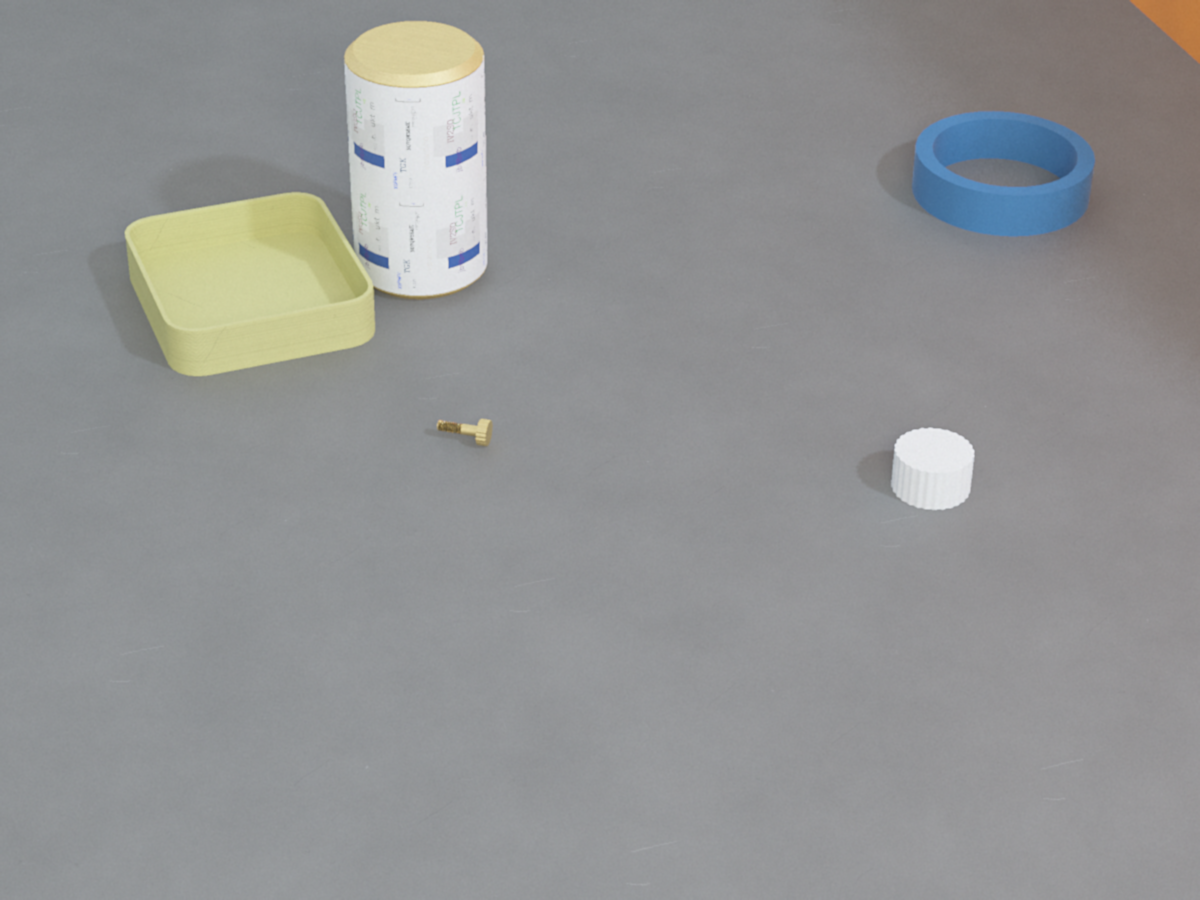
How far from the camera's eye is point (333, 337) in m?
1.19

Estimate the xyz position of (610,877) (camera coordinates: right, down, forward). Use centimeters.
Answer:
(0.4, 15.5, 90.4)

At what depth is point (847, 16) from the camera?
1.50 m

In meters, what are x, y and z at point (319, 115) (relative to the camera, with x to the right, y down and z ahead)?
(-0.156, -0.186, 1.391)

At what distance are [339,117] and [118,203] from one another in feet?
0.48

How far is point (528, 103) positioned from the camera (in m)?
1.41

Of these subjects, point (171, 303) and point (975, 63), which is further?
point (975, 63)

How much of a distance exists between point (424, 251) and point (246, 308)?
9.1 centimetres

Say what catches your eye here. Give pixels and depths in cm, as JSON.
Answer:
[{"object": "bolt", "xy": [470, 430], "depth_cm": 112.5}, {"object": "cap", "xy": [932, 468], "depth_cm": 108.4}]

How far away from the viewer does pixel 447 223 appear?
47.51 inches

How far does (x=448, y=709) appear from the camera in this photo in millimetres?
979

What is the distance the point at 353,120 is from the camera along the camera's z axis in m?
1.19

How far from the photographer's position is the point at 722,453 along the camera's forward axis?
1126 millimetres

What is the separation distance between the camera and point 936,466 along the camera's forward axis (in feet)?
3.56

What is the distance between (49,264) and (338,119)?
207 mm

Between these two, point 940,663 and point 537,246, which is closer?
point 940,663

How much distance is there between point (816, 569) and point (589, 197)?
33.4 centimetres
